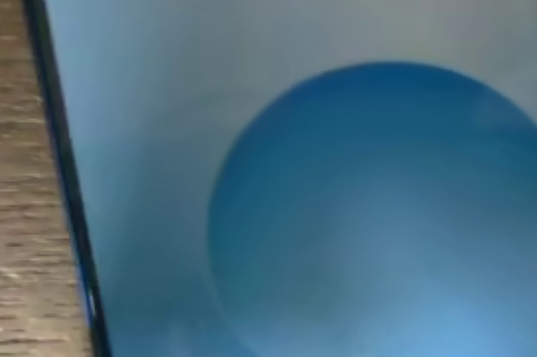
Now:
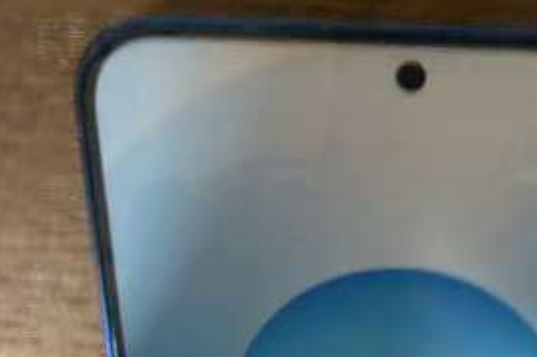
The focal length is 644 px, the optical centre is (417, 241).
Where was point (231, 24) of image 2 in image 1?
out of view
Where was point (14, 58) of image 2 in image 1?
out of view
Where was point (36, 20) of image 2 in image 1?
out of view
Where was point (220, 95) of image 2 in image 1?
out of view
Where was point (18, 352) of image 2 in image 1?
out of view
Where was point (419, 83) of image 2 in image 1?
out of view
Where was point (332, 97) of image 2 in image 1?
out of view
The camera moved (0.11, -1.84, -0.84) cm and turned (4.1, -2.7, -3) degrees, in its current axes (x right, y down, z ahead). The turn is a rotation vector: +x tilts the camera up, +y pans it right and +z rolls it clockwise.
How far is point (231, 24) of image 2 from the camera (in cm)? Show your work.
In image 1: out of view, so can't triangulate
Depth by eye: about 6.9 cm
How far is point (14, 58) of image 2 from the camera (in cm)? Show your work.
In image 1: out of view, so can't triangulate
Depth by eye: about 7.7 cm
